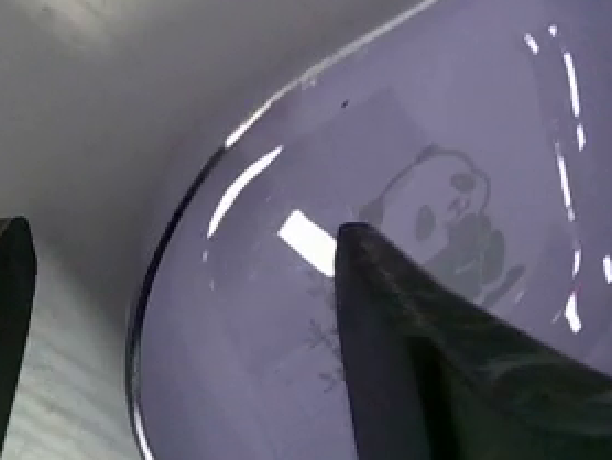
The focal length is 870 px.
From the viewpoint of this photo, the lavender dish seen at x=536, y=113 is 200 millimetres away.
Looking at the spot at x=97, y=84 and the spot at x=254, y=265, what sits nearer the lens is the spot at x=97, y=84.
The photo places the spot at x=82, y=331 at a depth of 162 millimetres.
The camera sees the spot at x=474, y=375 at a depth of 83 millimetres.
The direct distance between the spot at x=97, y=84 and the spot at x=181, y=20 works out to 19 millimetres.
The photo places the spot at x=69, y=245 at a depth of 154 millimetres.
